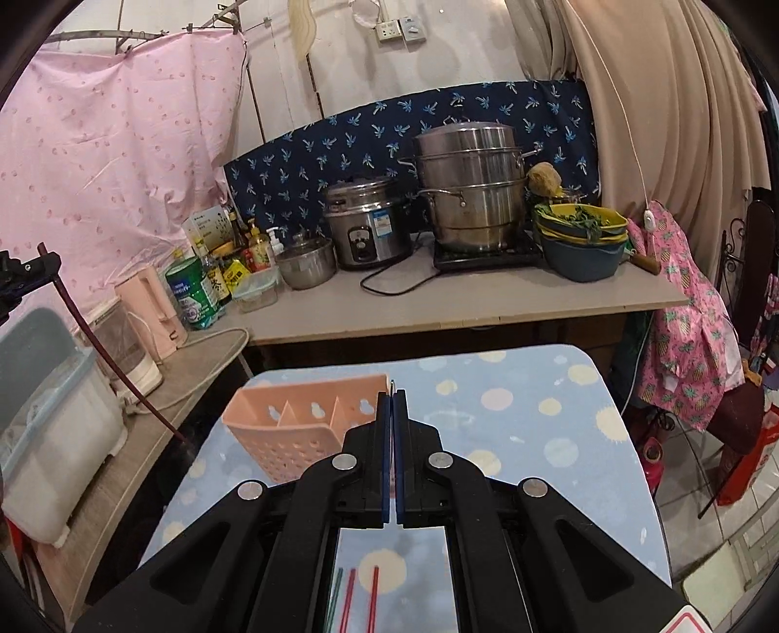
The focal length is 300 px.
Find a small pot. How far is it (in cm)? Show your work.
Position in the image: (306, 264)
Edge pixels: (300, 242), (315, 286)
Span in the image = sqrt((315 - 300)^2 + (286 - 242)^2) = 46 px
Real span: about 13.9 cm
Distance = focal length * real span / span in the image = 300 * 13.9 / 46 = 90.7 cm
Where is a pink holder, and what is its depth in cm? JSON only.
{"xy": [312, 409], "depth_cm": 33.4}
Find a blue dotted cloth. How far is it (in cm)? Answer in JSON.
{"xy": [528, 412], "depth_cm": 37.9}
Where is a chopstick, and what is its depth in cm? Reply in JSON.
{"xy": [350, 585], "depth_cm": 22.7}
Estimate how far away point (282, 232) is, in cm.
120.0
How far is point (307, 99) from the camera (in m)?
0.921
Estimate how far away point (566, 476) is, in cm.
27.7
